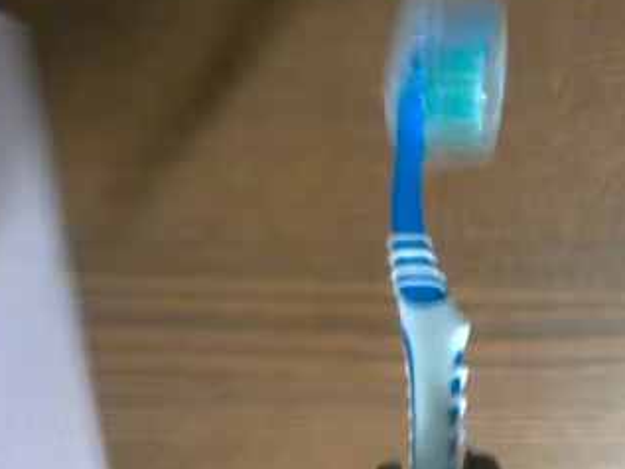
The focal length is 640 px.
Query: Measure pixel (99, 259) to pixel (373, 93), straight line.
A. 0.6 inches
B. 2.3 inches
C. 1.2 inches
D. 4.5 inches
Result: D
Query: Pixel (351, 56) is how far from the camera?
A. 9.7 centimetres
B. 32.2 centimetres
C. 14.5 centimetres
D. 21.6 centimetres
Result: D
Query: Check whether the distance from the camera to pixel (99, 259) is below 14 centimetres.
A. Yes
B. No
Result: B
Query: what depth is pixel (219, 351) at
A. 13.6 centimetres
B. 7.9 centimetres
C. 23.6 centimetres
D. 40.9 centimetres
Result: C
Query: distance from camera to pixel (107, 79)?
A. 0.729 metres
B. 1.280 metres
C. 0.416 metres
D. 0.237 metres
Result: D
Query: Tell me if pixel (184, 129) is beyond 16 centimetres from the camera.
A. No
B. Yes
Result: B
